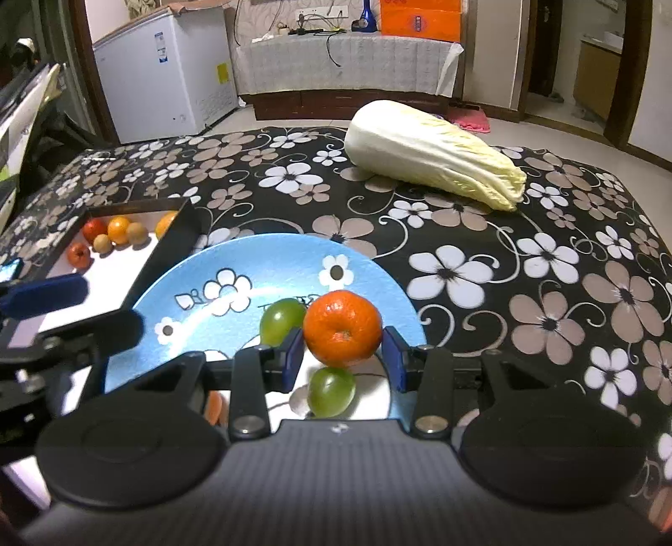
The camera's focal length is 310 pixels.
1. What is the depth value of the orange mandarin @ (342, 328)?
Options: 76 mm | 138 mm | 23 mm | 42 mm
138 mm
2. Figure out whether the green fruit @ (280, 321) or the floral-cloth worktop @ (524, 268) is nearer the camera.
Options: the green fruit | the floral-cloth worktop
the green fruit
3. The napa cabbage @ (432, 155) closer than the blue plate @ (268, 261)?
Options: Yes | No
No
4. what's the gap in depth from the surface at (452, 191) to the surface at (577, 83)
Options: 885 mm | 439 mm | 3590 mm | 1782 mm
1782 mm
5. From where this photo was taken, how far away is the surface at (119, 232)?
Options: 475 mm | 279 mm | 806 mm
279 mm
6. How far is the floral-cloth worktop @ (524, 268) to the napa cabbage @ (432, 155)?
Options: 313 mm | 466 mm | 141 mm | 210 mm
141 mm
